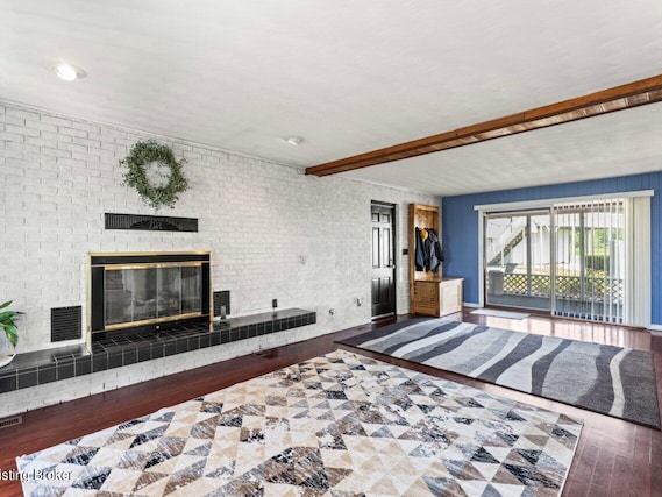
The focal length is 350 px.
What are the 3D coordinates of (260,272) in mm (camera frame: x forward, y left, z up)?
(4557, 941, -320)

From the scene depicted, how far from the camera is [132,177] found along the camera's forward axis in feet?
11.0

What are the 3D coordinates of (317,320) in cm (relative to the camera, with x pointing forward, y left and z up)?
(519, 22, -107)

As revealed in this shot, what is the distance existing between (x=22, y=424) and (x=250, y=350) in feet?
7.43

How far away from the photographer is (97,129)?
3.20 meters

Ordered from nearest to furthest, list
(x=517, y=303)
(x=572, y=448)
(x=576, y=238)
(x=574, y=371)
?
(x=572, y=448), (x=574, y=371), (x=576, y=238), (x=517, y=303)

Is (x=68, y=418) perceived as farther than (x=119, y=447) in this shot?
Yes

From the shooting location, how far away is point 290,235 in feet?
16.3

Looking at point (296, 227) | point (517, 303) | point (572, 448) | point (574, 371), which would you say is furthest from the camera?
point (517, 303)

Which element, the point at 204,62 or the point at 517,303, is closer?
the point at 204,62

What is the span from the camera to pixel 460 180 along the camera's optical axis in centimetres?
631

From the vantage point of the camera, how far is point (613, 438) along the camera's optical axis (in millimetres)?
2558

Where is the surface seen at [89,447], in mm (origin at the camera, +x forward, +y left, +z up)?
(2260, 1617, -1327)

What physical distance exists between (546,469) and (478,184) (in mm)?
5356

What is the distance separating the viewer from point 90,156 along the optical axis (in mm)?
3161

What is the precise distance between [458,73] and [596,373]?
344cm

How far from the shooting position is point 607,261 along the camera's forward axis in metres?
6.31

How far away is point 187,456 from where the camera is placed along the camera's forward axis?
219cm

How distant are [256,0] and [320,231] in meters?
3.85

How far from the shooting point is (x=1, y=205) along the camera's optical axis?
107 inches

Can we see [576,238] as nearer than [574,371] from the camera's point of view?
No

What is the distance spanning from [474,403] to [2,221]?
4174 mm

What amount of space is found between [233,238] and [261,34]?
2.70 m
